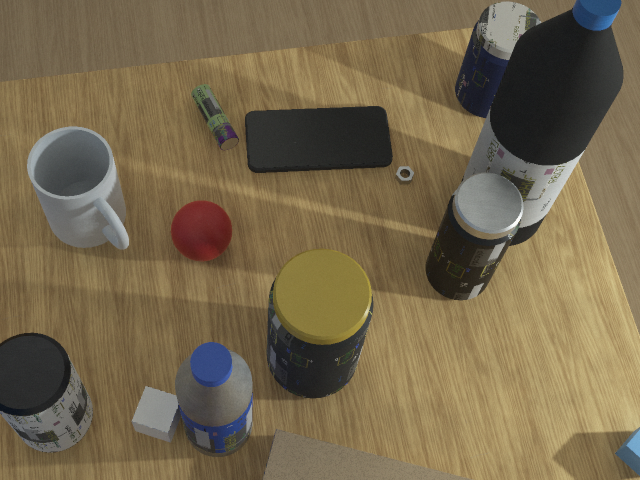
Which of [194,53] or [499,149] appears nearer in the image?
[499,149]

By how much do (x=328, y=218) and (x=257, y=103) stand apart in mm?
150

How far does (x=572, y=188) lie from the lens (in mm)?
971

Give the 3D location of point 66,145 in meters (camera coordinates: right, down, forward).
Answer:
(-0.230, -0.086, 0.875)

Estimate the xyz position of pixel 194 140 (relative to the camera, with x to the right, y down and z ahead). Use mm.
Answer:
(-126, -100, 969)

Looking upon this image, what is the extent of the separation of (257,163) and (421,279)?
198 millimetres

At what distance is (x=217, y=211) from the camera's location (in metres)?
0.878

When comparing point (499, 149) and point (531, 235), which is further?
point (531, 235)

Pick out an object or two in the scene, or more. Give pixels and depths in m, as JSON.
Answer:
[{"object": "ball", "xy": [201, 230], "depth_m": 0.865}]

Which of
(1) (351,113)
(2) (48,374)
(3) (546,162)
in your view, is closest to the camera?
(2) (48,374)

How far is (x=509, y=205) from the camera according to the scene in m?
0.792

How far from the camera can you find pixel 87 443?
0.829 metres

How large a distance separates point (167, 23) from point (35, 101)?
3.570 feet

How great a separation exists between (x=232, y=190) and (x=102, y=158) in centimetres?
13.2

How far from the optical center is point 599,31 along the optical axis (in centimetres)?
68.7

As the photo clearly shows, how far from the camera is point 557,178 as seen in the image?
825 mm

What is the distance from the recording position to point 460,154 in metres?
0.981

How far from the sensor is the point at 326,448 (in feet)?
2.682
